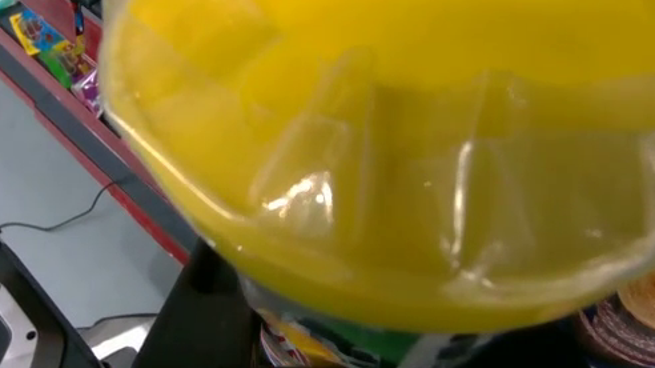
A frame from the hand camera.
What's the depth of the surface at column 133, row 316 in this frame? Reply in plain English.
The distance from the camera to the surface at column 133, row 316 is 1074mm.
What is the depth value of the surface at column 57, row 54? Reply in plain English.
The camera sees the surface at column 57, row 54 at a depth of 852mm.
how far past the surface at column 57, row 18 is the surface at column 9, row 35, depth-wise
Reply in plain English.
The surface at column 9, row 35 sits deeper in the scene than the surface at column 57, row 18, by 500mm.
